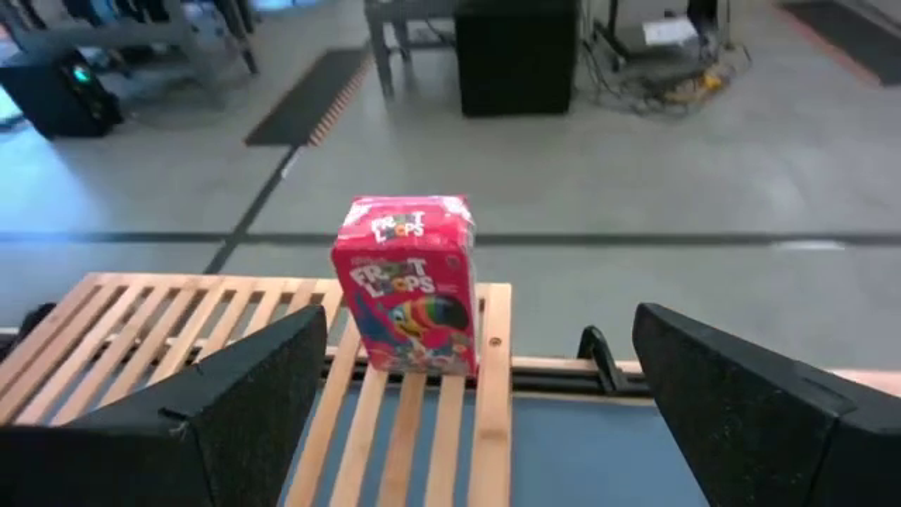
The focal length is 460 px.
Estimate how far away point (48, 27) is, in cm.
284.1
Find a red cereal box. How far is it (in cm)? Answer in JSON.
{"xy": [401, 259], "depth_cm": 24.5}
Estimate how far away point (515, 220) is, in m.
1.98
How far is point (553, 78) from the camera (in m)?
2.42
